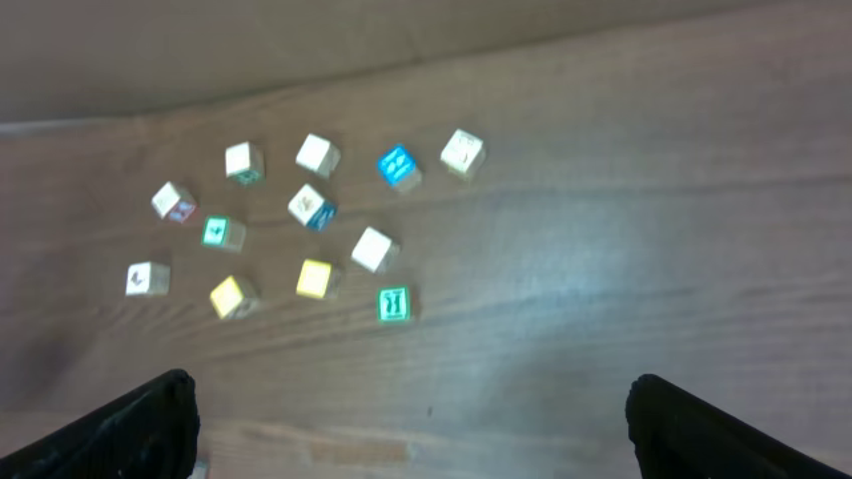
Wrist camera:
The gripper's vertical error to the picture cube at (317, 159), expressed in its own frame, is 39 mm down.
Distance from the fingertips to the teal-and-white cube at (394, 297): 291 mm.
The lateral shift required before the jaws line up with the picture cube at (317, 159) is 109 mm to the left.
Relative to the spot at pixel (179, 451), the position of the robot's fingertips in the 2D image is higher.
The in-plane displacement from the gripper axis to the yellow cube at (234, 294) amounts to 188 mm to the left and 159 mm down.
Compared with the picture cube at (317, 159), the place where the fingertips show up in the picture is lower.
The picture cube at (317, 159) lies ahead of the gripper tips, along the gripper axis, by 363 mm.
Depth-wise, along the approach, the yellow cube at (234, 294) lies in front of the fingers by 293 mm.
